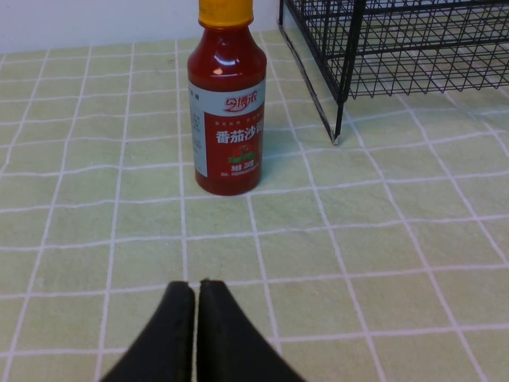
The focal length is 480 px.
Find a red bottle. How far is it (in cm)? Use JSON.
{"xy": [227, 60], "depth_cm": 29.1}
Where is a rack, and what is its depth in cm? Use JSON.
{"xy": [450, 31], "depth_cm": 52.4}
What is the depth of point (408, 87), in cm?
44.4
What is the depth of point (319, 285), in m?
0.287
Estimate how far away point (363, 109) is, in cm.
42.1
